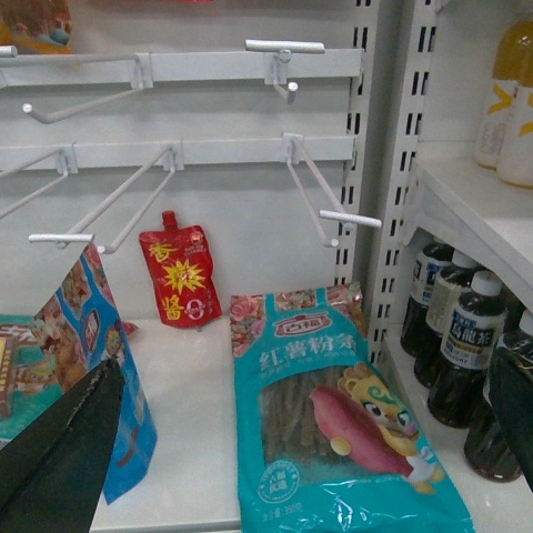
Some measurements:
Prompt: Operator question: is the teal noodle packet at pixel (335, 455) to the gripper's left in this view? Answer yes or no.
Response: no

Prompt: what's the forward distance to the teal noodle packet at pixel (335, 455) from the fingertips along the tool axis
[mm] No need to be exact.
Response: 199mm

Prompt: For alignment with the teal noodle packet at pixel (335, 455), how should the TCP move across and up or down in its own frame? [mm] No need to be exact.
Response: right 61mm, down 287mm

